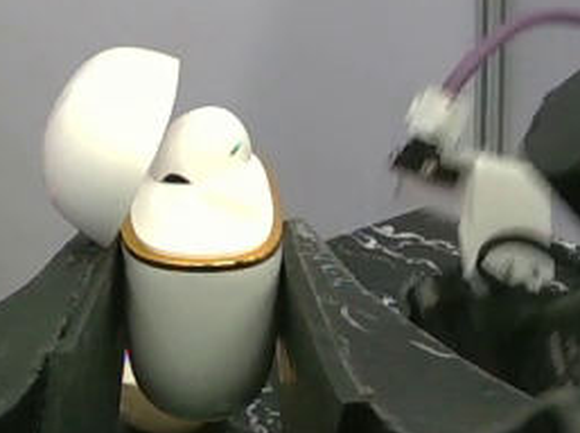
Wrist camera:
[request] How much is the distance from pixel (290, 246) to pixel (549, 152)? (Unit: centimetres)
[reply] 15.2 cm
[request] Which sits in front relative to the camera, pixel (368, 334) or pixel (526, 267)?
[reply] pixel (368, 334)
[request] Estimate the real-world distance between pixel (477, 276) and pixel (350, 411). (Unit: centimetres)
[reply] 26.5 cm
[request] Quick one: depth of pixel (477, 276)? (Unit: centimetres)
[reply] 33.0 cm
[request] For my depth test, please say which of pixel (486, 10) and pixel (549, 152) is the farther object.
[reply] pixel (486, 10)
